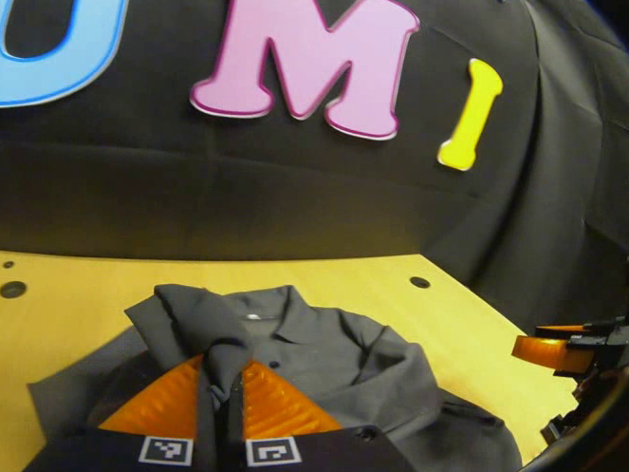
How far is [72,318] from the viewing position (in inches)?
12.51

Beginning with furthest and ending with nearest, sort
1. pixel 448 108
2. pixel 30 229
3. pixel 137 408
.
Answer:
1. pixel 448 108
2. pixel 30 229
3. pixel 137 408

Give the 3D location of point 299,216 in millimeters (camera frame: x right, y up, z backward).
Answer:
(-28, 42, -568)

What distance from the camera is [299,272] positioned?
62.3 cm

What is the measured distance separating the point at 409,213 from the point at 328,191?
0.788 feet

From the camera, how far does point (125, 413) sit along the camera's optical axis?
0.07 meters

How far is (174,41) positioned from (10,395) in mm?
544

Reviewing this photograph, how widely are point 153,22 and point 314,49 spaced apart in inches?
9.16

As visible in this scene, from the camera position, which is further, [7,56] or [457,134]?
[457,134]

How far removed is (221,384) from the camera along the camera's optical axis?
10.5cm

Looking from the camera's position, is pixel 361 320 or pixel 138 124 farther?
pixel 361 320

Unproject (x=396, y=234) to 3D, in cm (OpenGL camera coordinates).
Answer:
(20.0, 0.4, -72.0)

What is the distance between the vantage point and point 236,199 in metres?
0.49

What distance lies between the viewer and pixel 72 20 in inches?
7.61

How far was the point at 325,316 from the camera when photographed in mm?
489

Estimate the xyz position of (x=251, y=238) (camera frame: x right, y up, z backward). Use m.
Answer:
(-0.117, -0.006, -0.564)

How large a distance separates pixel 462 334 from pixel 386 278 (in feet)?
0.77

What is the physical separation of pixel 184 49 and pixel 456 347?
0.68 metres

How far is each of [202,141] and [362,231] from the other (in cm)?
40.4

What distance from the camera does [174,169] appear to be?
40.8 cm

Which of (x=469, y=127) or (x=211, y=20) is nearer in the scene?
(x=211, y=20)

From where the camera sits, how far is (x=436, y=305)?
616 mm

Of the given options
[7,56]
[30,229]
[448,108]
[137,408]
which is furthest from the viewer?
[448,108]
